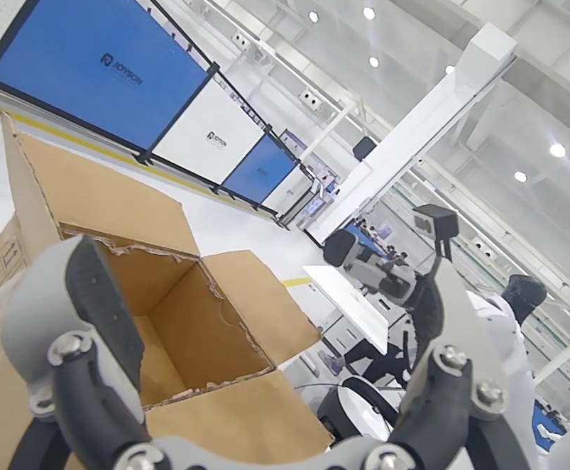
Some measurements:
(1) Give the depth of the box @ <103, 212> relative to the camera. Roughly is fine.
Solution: I'd say 0.4 m.
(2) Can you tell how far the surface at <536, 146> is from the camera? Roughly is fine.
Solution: That's 8.1 m.
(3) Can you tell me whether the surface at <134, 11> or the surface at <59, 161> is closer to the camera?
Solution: The surface at <59, 161>, by the look of it.
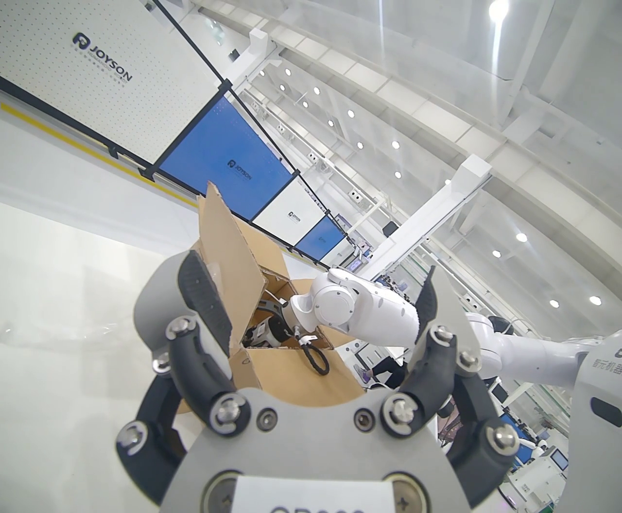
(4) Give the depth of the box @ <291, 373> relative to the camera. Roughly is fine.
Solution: I'd say 0.4 m.
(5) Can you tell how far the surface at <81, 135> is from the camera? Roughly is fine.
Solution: That's 1.7 m.
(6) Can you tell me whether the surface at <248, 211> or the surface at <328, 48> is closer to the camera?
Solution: The surface at <248, 211>, by the look of it.
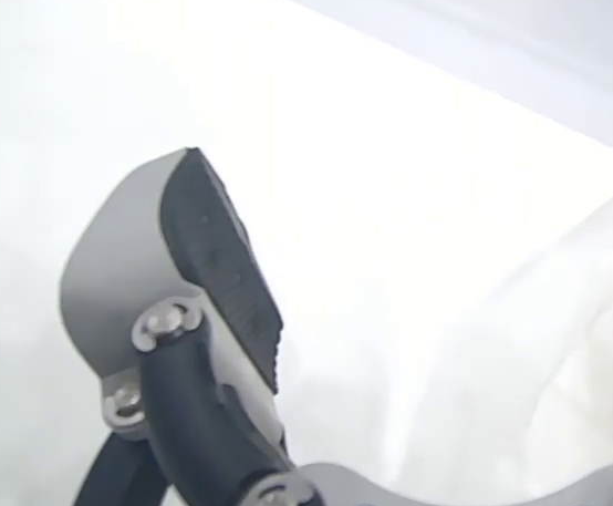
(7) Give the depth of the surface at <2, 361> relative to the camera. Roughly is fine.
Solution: I'd say 0.2 m.
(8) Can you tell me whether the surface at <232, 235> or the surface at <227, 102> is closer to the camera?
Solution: The surface at <232, 235>, by the look of it.
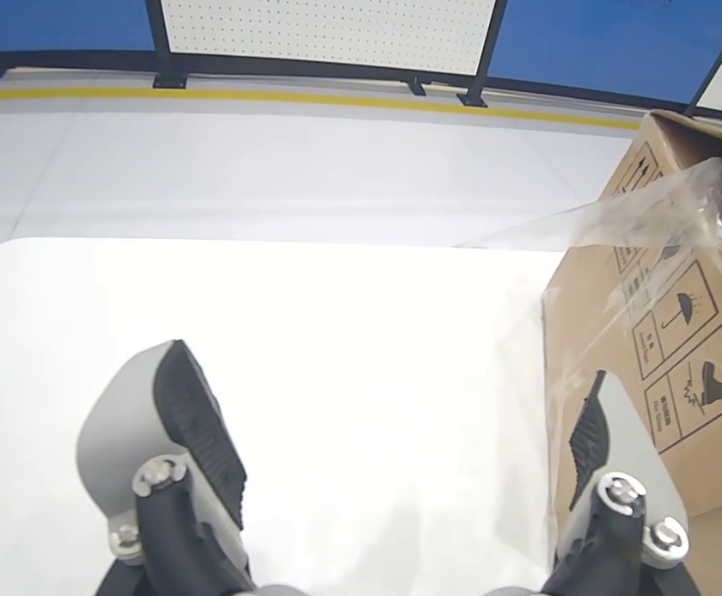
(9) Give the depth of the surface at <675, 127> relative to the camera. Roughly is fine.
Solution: I'd say 0.2 m.
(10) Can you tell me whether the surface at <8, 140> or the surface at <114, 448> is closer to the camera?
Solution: The surface at <114, 448>, by the look of it.
